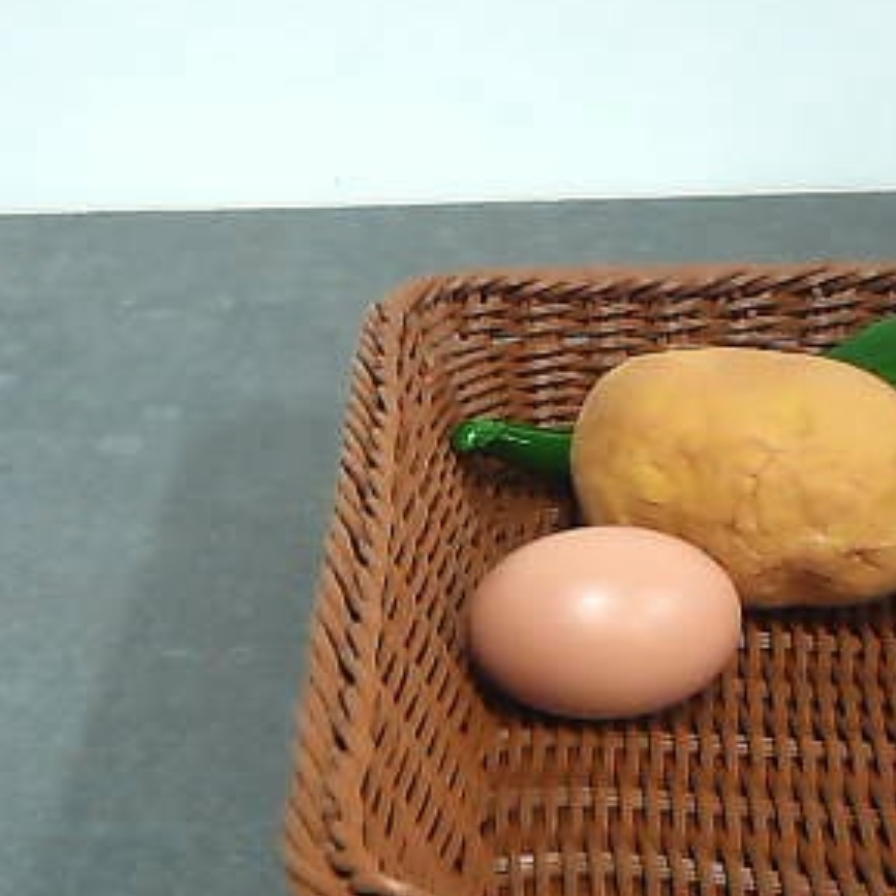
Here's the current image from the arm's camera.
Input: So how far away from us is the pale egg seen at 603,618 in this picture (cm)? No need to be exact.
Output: 30
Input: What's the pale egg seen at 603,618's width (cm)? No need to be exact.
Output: 6
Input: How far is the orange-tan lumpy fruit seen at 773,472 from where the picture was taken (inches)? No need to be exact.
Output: 13
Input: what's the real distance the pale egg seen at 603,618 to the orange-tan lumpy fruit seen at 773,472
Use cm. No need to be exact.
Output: 6
